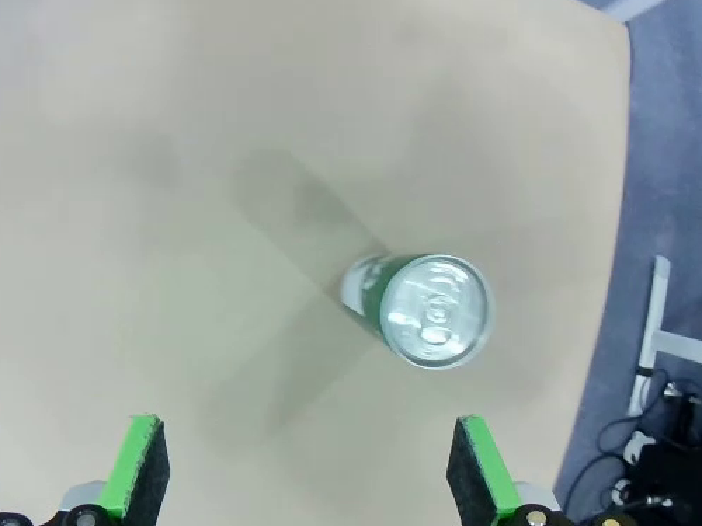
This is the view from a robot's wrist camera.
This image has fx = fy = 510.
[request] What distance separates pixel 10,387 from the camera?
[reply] Approx. 311 millimetres
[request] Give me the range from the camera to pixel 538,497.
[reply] Approx. 97 millimetres
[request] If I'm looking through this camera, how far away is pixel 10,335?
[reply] Approx. 311 millimetres
